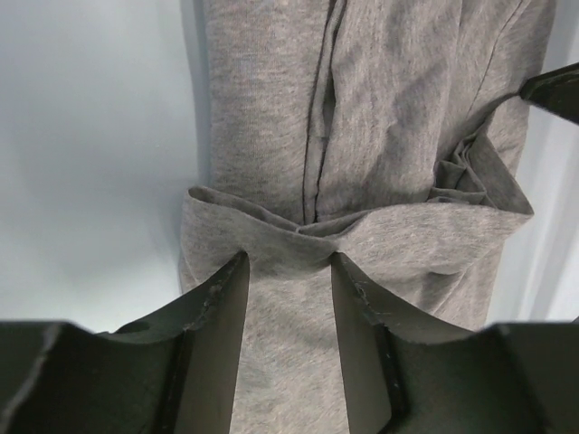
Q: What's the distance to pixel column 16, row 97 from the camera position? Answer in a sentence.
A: It's roughly 10.3 cm from the lens.
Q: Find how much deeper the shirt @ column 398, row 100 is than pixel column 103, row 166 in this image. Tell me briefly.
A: Close to 3.7 cm.
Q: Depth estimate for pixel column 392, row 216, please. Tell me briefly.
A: 15.4 cm or so.
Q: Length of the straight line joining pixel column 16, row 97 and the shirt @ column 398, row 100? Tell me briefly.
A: 14.0 cm
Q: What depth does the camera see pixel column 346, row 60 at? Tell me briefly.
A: Around 14.3 cm.
